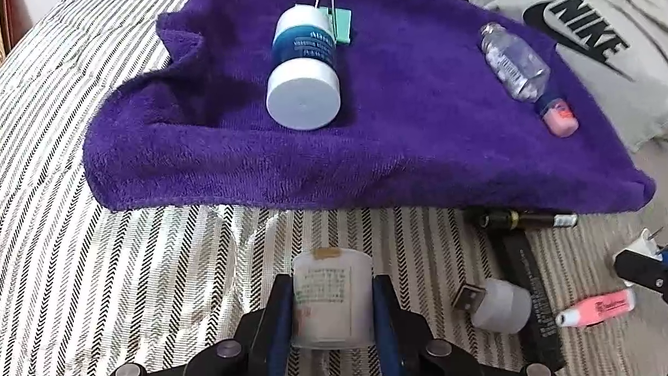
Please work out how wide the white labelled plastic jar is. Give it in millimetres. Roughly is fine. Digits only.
25

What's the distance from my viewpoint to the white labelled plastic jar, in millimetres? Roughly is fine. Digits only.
101

